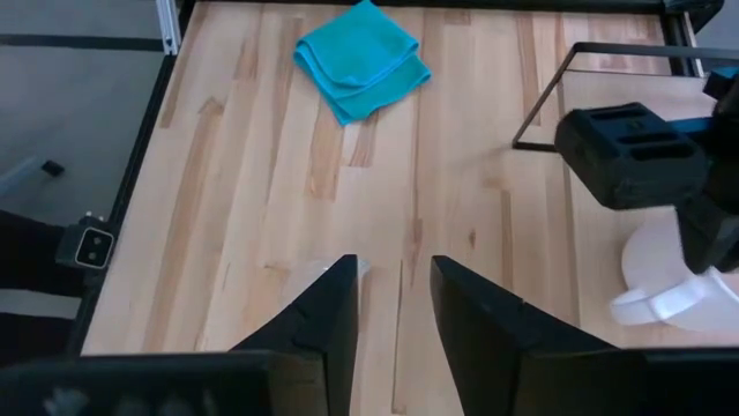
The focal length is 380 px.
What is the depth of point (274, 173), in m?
0.500
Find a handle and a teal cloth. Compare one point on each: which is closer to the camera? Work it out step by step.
Handle: at (678, 302), depth ≈ 20.9 cm
Teal cloth: at (355, 53), depth ≈ 54.4 cm
Depths: 20.9 < 54.4
Closer to the camera: handle
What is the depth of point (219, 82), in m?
0.554
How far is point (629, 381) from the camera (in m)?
0.041
